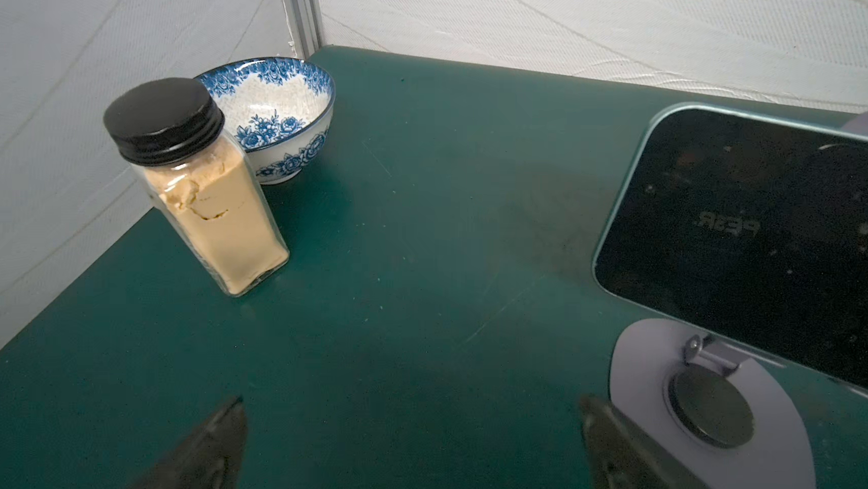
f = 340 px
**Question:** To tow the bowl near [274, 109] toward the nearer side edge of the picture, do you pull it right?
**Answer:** no

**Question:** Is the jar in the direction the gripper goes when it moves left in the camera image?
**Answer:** yes

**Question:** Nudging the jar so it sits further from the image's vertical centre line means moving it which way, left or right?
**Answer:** left

